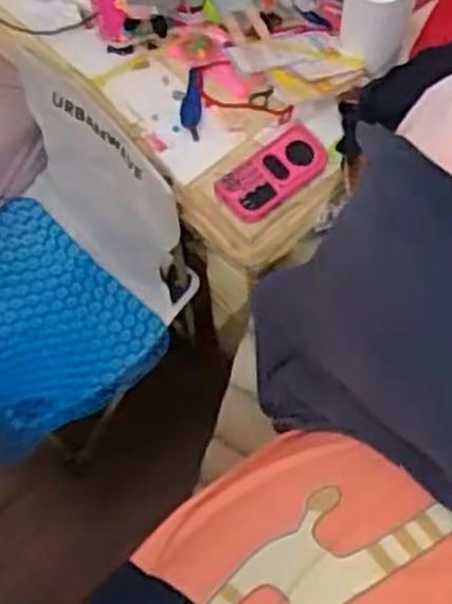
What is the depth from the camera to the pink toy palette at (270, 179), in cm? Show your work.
Edge pixels: (227, 209), (318, 140)
Physical size across the line of sight ≈ 13.6 cm
Size in the image = √((318 − 227)² + (209 − 140)²) = 114 px
Focal length ≈ 840 px
Distance = focal length × physical size / size in the image = 840 × 13.6 / 114 = 100.2 cm
